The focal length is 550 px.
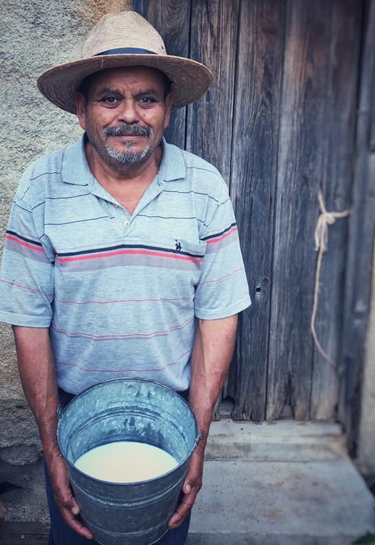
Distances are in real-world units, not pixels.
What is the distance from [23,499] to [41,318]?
155cm

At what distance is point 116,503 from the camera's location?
1.62 m

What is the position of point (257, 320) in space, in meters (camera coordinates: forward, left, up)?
(3.12, -0.39, -0.27)

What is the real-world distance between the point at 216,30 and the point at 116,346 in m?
1.70

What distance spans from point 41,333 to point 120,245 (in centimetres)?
44

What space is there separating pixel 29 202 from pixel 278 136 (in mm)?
1508

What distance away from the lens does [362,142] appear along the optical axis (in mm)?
2865

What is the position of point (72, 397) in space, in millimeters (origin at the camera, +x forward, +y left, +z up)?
(2126, 439, -476)

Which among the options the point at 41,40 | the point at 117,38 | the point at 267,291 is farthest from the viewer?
the point at 267,291

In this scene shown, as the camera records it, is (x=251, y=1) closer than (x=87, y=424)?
No

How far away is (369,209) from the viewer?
2885 millimetres

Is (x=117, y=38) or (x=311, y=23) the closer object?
(x=117, y=38)

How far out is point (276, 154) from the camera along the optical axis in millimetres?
2930

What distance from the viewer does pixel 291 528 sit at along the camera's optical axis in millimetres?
2729

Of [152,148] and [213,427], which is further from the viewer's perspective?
[213,427]

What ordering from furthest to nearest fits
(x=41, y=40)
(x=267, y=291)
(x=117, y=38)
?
(x=267, y=291)
(x=41, y=40)
(x=117, y=38)

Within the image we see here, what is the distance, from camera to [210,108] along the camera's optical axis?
2826 millimetres

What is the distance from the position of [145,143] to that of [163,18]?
3.63 feet

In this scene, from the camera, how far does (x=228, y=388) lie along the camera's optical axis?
3197 millimetres

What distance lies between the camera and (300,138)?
293 centimetres

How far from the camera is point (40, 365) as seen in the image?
2004 millimetres

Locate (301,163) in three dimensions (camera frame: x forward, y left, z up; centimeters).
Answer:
(297, -61, 58)

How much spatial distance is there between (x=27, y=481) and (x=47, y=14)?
2.43 meters
